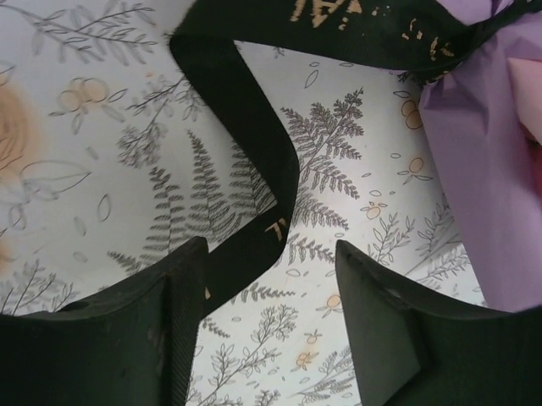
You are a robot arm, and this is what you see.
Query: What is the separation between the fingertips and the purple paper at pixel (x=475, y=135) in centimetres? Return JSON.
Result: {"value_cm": 9.4}
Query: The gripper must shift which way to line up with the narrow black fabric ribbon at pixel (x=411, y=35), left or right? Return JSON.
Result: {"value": "right"}
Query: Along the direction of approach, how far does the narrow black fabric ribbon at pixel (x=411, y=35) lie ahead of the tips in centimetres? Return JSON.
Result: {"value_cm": 2.7}
